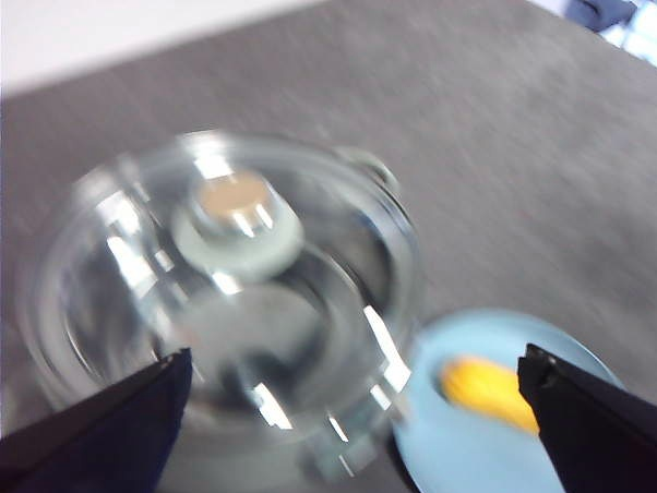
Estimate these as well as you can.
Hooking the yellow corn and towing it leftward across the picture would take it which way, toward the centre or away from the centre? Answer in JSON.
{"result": "toward the centre"}
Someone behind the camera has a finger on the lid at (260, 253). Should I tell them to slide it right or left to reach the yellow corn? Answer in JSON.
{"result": "right"}
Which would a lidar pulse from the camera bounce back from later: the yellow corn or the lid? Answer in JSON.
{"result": "the lid"}
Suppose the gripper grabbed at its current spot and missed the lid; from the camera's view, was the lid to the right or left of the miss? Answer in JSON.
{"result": "left"}
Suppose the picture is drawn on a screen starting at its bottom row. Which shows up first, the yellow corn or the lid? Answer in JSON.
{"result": "the yellow corn"}
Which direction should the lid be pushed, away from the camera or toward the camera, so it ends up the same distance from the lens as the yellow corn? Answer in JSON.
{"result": "toward the camera"}
